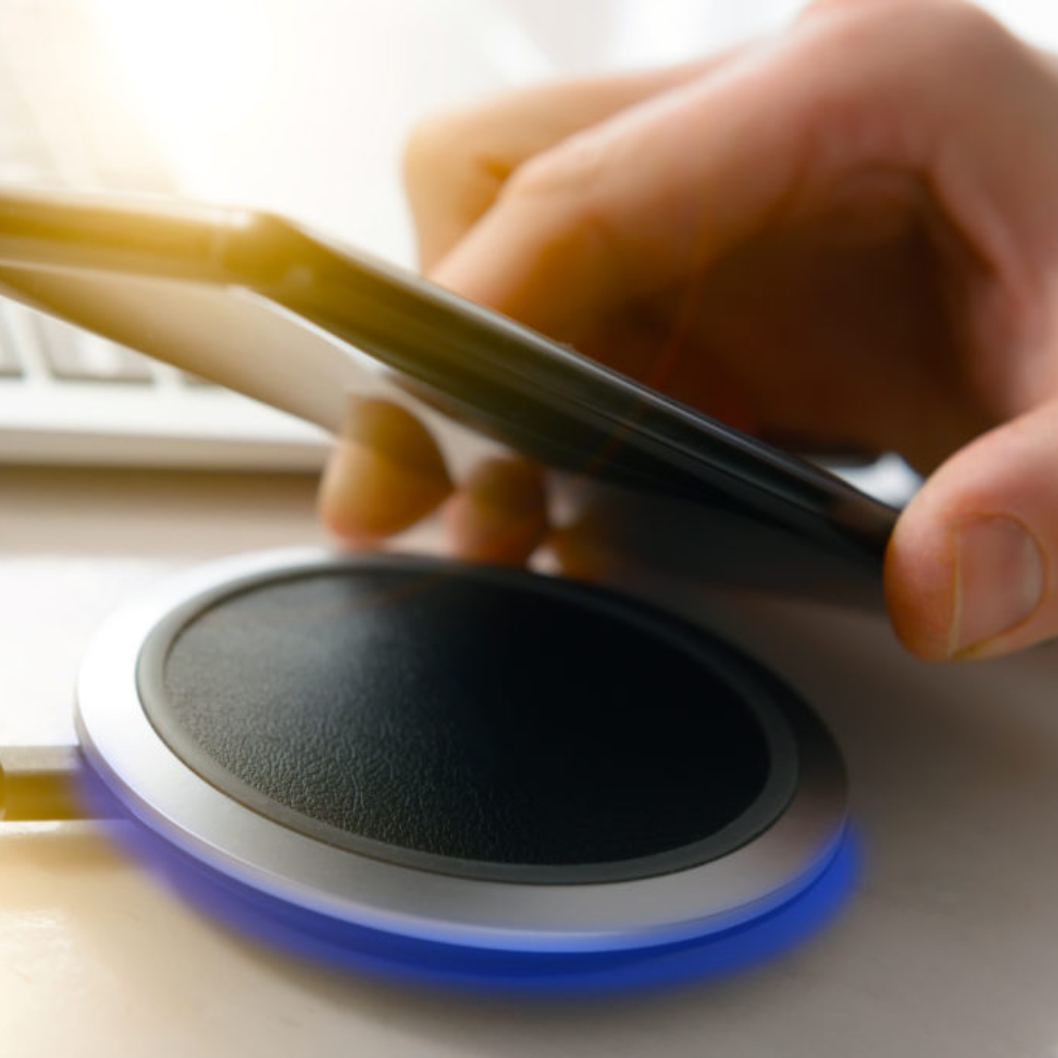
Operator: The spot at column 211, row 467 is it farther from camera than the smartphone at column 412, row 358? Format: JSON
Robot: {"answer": true}
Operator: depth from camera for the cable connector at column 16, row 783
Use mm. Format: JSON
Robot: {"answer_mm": 245}
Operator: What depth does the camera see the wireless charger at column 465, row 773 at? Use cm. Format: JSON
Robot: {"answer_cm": 25.9}
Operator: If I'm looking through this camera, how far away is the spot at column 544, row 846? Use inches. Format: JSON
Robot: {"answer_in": 9.6}
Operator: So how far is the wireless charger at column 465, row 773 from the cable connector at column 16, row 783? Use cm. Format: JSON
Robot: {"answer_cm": 5.6}
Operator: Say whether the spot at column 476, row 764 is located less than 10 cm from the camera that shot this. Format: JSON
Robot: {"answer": false}
